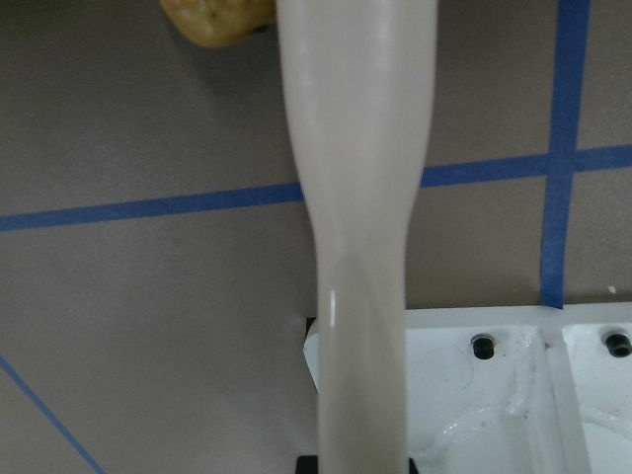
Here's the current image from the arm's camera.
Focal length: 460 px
How far away does point <522, 28> sit from the point where this was shot?
[A] 160 millimetres
[B] 77 millimetres
A
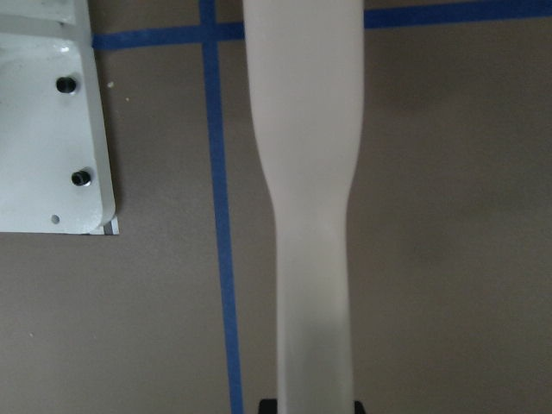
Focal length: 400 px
How far away does point <442, 90> sit from the point where this was shot?
[A] 226 millimetres
[B] 486 millimetres
A
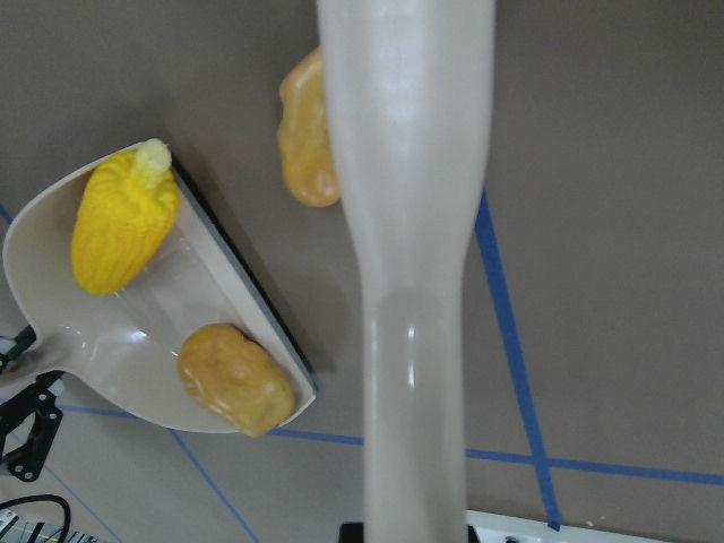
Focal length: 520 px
How far away does point <187, 457> sit from the point where this was shot?
[A] 601 millimetres
[B] 399 millimetres
A
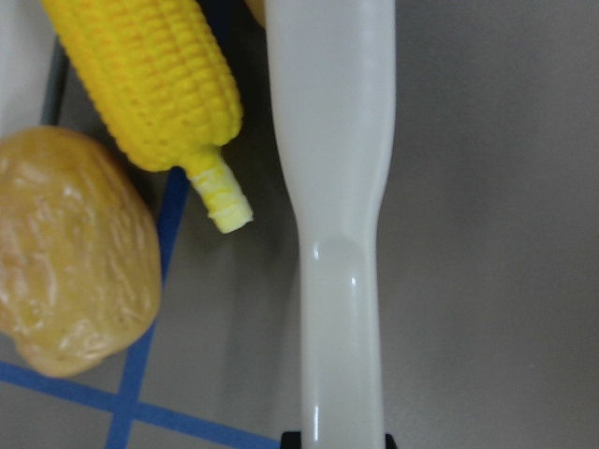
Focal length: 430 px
How far away does point <381, 226> sit from the point where this was shot?
[A] 190 millimetres
[B] 98 millimetres
A
